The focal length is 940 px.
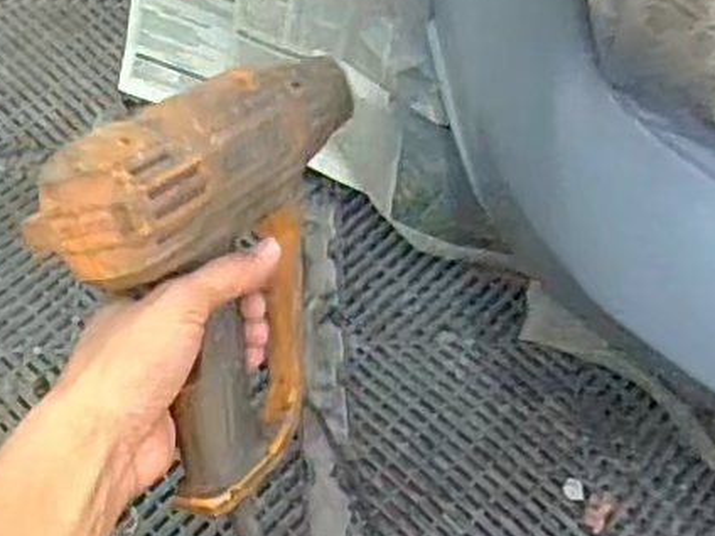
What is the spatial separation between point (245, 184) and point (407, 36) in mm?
330

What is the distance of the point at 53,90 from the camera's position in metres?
0.936

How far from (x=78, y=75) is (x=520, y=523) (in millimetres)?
606

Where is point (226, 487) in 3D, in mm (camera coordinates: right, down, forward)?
(-63, 105, 445)

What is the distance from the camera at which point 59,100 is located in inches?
36.66

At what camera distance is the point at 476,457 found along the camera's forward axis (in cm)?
82.5

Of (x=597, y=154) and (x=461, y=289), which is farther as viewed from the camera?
(x=461, y=289)

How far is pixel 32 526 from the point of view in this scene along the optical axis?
0.338 metres

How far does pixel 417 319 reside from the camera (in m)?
0.884

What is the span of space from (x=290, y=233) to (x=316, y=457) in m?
0.339

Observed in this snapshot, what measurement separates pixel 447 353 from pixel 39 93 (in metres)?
0.482

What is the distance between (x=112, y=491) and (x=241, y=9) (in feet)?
1.747

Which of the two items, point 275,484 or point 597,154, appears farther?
point 275,484

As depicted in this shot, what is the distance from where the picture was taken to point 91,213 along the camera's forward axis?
0.396 metres

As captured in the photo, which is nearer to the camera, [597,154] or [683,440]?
[597,154]

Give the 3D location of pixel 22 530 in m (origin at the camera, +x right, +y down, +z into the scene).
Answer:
(-0.124, 0.098, 0.335)

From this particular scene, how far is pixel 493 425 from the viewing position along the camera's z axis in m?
0.845

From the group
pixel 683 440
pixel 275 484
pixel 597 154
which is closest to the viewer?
pixel 597 154

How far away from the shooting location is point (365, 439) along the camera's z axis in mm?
818

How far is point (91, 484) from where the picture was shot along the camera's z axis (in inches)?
14.36

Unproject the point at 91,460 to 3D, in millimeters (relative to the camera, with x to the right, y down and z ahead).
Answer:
(-106, 78, 366)

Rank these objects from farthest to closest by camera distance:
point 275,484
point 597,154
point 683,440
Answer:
point 683,440
point 275,484
point 597,154

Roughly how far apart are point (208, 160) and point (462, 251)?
417 mm
